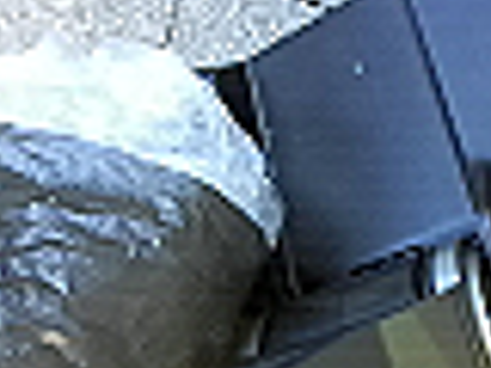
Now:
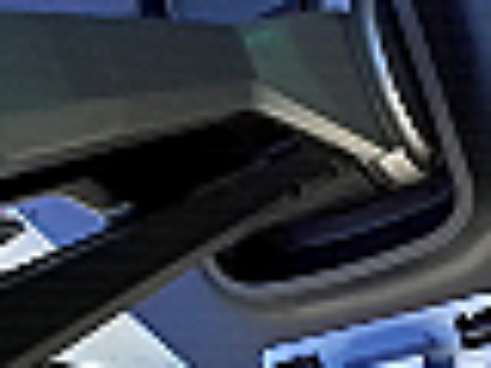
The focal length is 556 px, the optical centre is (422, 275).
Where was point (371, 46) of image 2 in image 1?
[475, 307]
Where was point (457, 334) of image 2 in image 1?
out of view
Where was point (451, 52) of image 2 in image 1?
out of view
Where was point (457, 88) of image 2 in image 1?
out of view
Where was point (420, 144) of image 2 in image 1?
out of view
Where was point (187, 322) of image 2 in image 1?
out of view
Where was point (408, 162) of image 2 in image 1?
out of view
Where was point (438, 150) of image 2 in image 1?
out of view
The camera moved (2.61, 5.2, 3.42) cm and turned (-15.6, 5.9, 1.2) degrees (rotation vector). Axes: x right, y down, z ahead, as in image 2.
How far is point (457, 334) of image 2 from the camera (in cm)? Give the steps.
Same point in image 1: out of view, so can't triangulate
Depth by eye ≈ 40.1 cm
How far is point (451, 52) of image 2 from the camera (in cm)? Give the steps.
Same point in image 1: out of view, so can't triangulate
Depth by eye ≈ 34.4 cm
